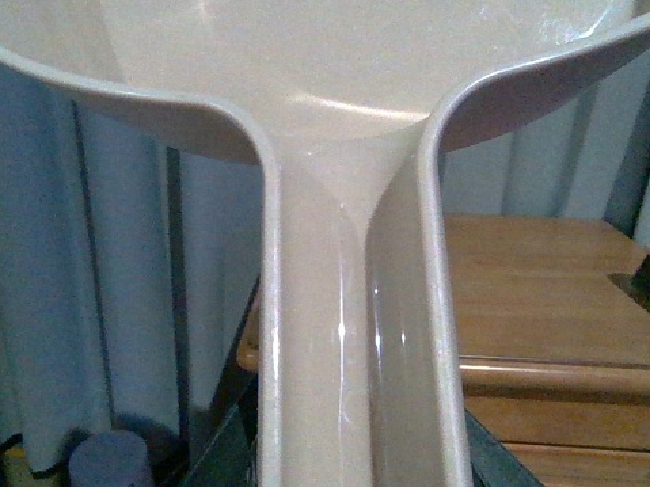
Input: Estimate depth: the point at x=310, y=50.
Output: 0.177 meters
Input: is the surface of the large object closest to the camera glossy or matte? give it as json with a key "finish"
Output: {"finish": "glossy"}
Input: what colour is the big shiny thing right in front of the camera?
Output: beige / off-white
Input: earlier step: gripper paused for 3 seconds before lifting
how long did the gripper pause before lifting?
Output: 3 seconds
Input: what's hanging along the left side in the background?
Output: a curtain
